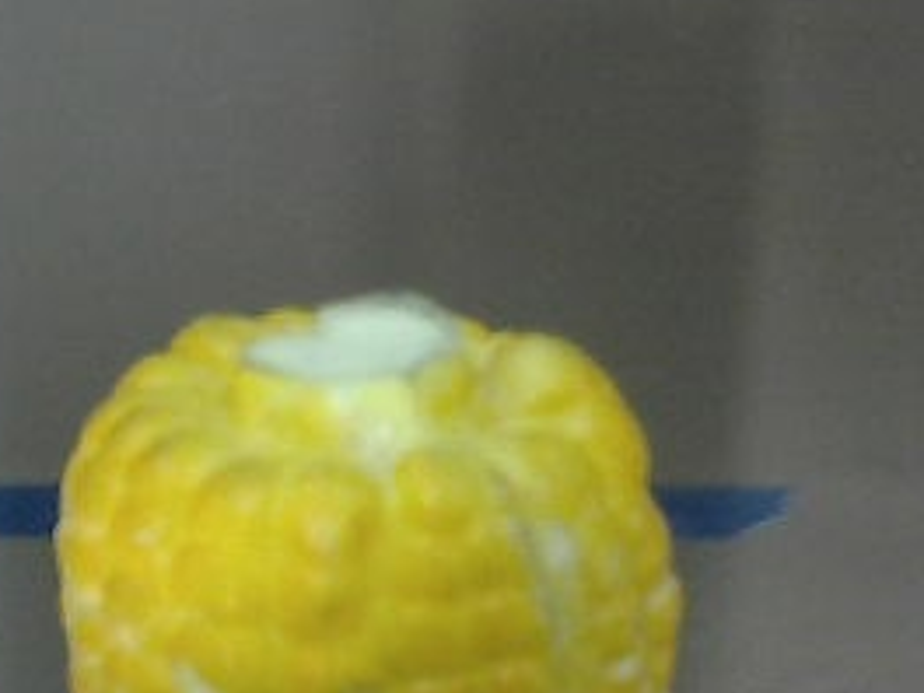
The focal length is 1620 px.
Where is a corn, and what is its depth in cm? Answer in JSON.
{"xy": [362, 544], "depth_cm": 12.0}
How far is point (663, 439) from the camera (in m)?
0.310
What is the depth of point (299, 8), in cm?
30.9
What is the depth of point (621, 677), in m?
0.129
